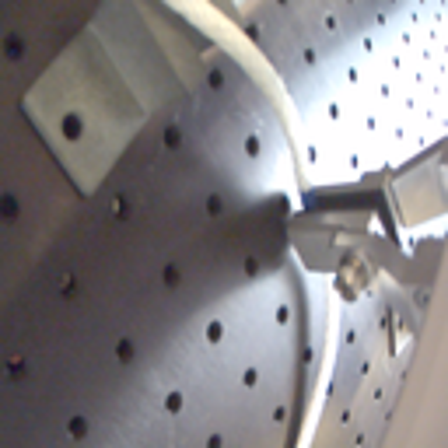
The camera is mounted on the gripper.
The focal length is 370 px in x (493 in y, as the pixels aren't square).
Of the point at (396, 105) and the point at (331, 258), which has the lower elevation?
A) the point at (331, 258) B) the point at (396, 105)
B
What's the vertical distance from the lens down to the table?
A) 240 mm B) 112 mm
B
